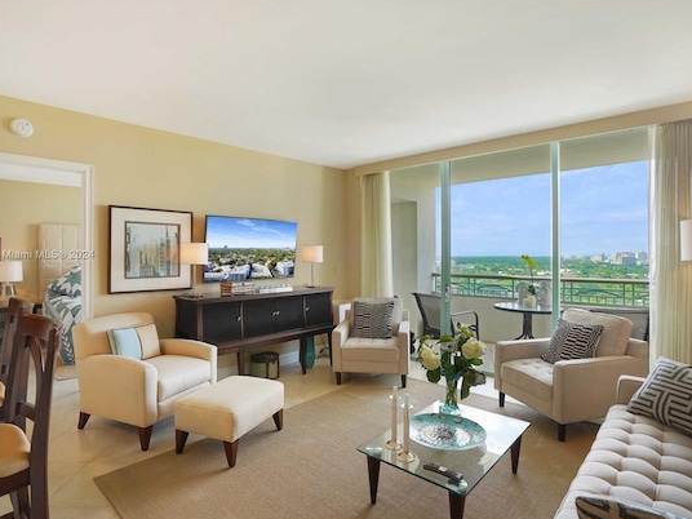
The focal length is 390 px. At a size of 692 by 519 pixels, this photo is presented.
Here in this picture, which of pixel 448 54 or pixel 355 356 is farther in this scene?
pixel 355 356

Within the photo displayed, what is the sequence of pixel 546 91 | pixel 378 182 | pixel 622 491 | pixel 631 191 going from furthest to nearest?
pixel 378 182
pixel 631 191
pixel 546 91
pixel 622 491

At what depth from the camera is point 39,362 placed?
5.31ft

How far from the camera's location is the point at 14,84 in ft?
9.21

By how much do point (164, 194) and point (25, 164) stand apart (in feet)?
3.60

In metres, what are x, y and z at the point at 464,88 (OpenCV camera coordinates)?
(0.87, -1.27, 2.91)

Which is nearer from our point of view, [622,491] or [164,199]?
[622,491]

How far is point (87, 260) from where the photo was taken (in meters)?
3.45

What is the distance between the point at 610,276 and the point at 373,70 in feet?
9.80

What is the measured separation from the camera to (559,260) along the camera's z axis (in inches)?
158

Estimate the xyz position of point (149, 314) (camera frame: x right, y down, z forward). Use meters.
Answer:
(-1.83, 0.51, 3.64)

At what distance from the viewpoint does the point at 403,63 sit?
2524mm

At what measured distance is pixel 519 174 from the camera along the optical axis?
4.33 meters

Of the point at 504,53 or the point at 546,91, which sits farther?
the point at 546,91

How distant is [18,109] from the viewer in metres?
3.06

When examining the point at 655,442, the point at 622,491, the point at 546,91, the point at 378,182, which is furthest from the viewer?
the point at 378,182

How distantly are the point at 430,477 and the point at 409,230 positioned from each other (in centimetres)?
381

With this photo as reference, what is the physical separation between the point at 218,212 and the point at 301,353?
1860mm

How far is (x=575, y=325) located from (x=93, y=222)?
13.8ft

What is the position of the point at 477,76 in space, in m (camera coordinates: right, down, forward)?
(0.91, -1.27, 2.72)

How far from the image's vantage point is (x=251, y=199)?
464 centimetres

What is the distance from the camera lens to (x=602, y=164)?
12.5ft

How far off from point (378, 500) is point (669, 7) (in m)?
2.96
